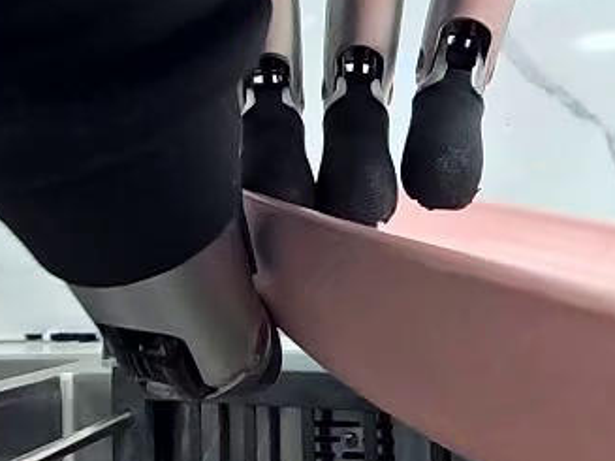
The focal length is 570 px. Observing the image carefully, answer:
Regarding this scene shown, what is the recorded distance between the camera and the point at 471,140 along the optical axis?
0.125m

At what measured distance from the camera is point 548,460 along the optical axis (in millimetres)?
78

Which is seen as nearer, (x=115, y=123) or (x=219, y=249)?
(x=115, y=123)

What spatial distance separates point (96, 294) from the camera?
83 millimetres

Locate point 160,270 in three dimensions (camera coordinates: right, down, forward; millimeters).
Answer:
(-21, 5, 80)

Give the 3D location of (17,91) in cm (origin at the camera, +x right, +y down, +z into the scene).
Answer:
(-2.7, -1.3, 5.2)

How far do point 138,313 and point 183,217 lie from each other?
21mm

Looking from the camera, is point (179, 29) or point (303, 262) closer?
point (179, 29)

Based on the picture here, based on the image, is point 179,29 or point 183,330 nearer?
point 179,29

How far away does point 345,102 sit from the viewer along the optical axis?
0.433 feet

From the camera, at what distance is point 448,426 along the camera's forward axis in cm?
8.6

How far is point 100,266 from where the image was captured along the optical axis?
0.077 m

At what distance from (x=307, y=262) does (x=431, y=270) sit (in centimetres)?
2.2

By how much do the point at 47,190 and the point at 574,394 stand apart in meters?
0.068

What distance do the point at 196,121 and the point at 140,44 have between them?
0.041 feet

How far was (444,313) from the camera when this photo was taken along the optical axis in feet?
0.275

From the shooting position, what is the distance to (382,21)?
5.22 inches

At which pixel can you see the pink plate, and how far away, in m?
[606, 362], 0.071 m
